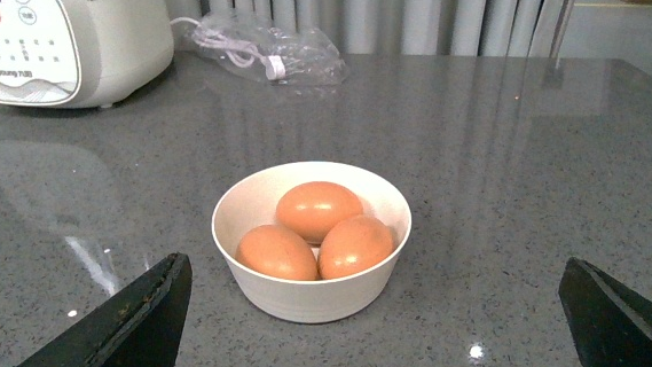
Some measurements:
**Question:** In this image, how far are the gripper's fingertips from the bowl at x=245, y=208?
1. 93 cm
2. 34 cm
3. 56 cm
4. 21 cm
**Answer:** 4. 21 cm

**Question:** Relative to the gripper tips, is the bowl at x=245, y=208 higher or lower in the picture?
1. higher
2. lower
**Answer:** 1. higher

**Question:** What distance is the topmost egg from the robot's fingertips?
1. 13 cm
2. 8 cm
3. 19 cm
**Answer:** 3. 19 cm

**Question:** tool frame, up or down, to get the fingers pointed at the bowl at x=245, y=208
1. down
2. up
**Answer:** 1. down

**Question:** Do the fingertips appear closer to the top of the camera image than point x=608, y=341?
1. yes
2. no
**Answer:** 1. yes

